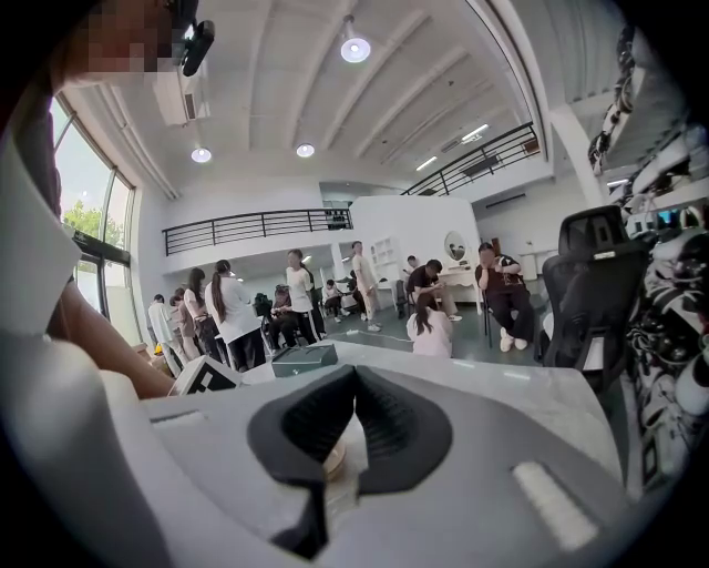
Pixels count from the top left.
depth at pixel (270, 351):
2859 millimetres
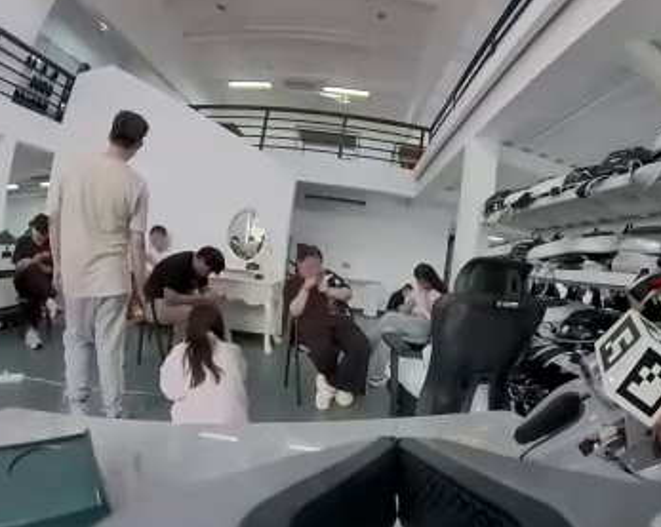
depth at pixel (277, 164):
3566 millimetres
